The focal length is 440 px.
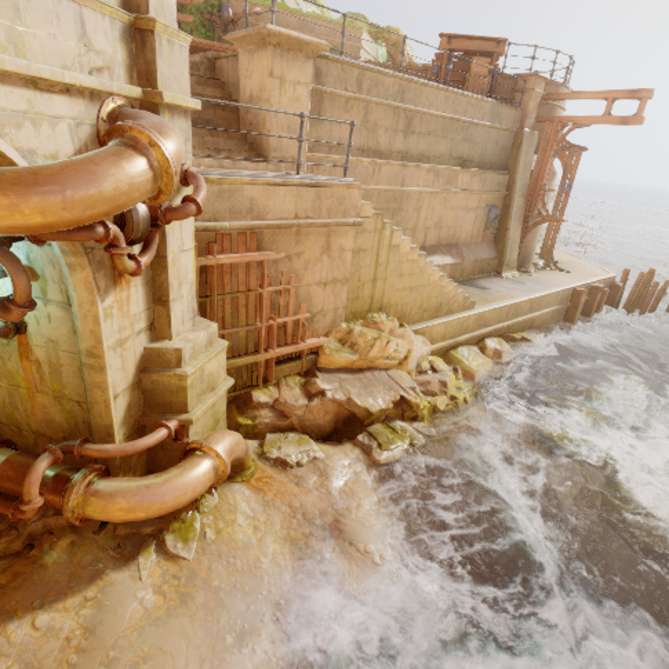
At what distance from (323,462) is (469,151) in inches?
476

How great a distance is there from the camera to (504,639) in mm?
6072

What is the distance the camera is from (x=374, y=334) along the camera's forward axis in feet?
32.5

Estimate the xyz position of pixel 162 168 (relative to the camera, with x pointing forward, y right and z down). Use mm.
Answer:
(4047, -1572, -1501)

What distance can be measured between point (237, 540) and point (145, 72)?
600 cm

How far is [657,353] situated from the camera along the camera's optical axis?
18470 millimetres

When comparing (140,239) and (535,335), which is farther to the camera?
(535,335)

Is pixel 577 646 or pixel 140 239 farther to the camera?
pixel 577 646

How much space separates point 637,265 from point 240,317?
135 ft

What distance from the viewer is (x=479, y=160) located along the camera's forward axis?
619 inches

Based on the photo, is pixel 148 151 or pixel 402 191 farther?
pixel 402 191

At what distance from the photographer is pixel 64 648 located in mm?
4565

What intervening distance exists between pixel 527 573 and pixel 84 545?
6640mm

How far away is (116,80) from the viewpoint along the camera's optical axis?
4605mm

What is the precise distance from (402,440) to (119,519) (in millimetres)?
5477

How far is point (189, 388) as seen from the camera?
238 inches

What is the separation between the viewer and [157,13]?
4.90 meters

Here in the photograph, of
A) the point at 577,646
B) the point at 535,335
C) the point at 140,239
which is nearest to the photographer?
the point at 140,239

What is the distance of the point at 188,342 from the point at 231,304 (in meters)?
1.65

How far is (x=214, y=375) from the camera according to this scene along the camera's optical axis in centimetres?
675

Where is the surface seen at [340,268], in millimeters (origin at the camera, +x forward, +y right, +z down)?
(8994, 104, -1328)

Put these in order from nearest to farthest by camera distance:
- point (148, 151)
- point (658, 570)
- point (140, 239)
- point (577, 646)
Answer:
point (148, 151)
point (140, 239)
point (577, 646)
point (658, 570)

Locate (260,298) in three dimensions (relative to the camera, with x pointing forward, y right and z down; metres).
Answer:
(7.85, -1.33, -0.63)
